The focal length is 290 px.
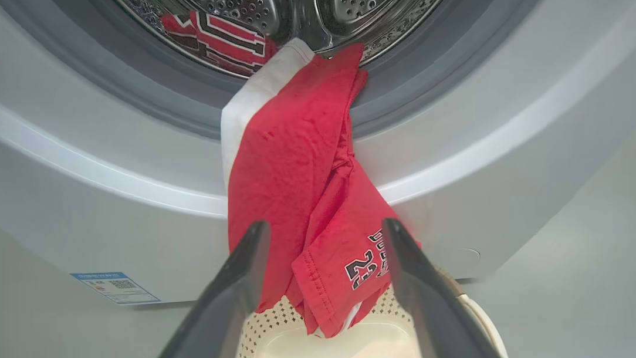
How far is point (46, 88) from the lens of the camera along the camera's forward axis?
199 millimetres

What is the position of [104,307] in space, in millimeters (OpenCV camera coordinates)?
(-294, 177, 377)

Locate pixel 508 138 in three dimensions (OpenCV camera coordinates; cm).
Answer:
(15.6, -3.4, 23.2)

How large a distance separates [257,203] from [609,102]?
27.6 cm

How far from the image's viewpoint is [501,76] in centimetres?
20.9

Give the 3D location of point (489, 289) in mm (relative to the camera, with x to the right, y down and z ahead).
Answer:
(305, 197, 489)

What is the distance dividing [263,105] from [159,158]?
0.106 m

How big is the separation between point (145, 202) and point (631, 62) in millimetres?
385

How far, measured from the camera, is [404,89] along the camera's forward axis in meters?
0.219

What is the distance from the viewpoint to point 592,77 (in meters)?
0.191

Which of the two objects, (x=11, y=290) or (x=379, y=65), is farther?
(x=11, y=290)

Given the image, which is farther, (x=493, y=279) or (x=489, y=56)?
(x=493, y=279)

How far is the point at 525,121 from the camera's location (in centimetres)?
22.0

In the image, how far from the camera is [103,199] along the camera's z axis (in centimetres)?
24.5

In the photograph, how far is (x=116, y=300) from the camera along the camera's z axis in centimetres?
38.8

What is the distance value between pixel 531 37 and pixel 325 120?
14.9 centimetres

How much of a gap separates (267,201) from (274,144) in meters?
0.040

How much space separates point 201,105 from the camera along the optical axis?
22.2 centimetres

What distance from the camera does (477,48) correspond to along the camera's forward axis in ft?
0.643

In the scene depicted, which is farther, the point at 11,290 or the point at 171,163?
the point at 11,290
